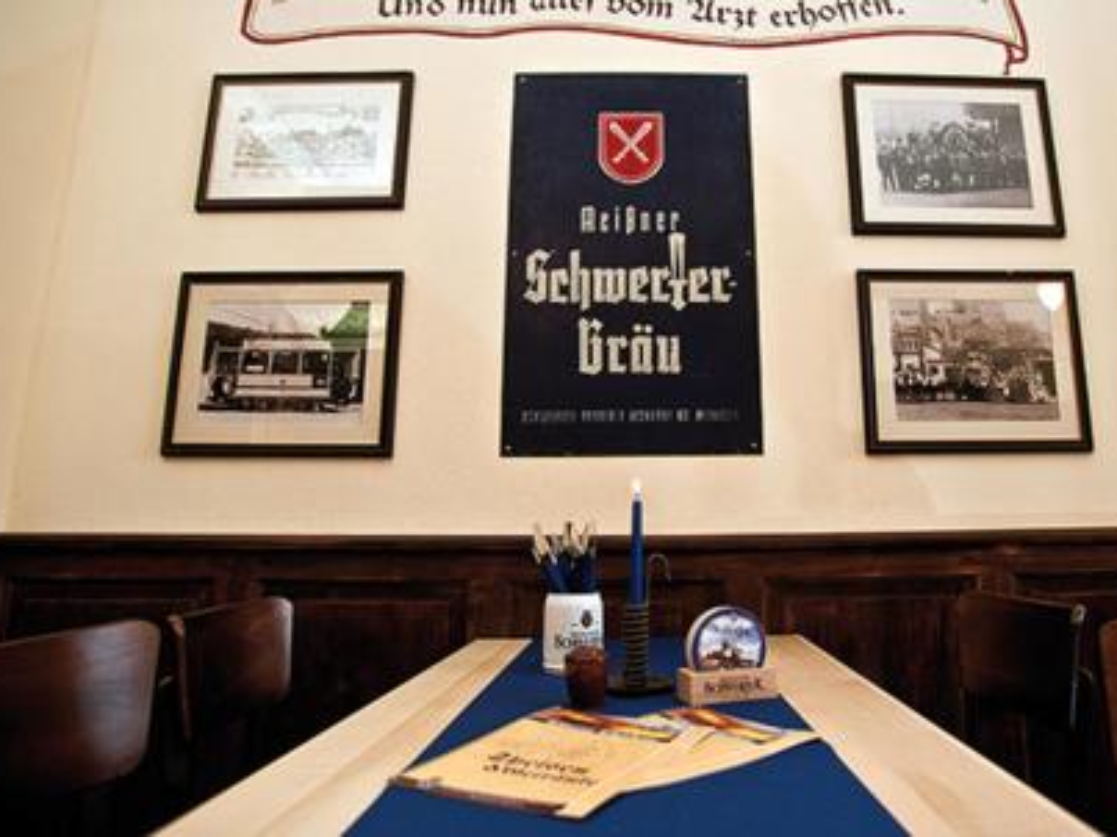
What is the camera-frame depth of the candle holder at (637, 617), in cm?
117.6
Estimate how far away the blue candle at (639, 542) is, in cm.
118.5
